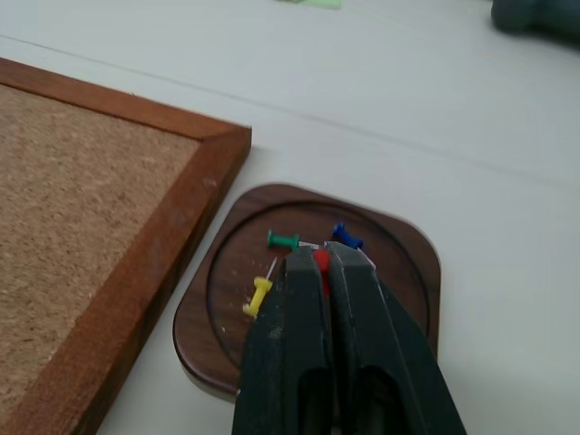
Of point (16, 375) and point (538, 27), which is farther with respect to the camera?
point (538, 27)

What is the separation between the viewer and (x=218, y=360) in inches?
4.48

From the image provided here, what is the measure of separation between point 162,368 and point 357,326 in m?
0.081

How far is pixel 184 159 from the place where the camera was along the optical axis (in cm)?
16.4

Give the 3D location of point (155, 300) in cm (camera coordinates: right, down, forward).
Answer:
(-4.5, 2.8, 12.1)

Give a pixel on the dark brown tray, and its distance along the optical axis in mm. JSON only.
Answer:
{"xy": [402, 244], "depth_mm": 150}

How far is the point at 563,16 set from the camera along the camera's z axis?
30.9 centimetres

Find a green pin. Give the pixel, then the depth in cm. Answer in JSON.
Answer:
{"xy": [282, 240], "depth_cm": 14.2}

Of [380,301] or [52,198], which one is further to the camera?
[52,198]

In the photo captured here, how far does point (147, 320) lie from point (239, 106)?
137 mm

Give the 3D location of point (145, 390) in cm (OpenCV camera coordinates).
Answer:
(-4.5, 5.4, 11.3)

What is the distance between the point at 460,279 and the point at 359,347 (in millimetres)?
112

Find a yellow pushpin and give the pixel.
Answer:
(258,294)

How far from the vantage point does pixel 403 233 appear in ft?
0.505

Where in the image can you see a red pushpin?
(321, 264)

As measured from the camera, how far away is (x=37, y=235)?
0.131m

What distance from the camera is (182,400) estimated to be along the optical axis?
11.2cm

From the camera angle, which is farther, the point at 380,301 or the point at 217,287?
the point at 217,287

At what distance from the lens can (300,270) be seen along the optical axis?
0.079 m

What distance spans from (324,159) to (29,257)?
136mm

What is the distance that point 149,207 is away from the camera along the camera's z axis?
0.146 metres

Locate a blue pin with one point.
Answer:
(345, 236)
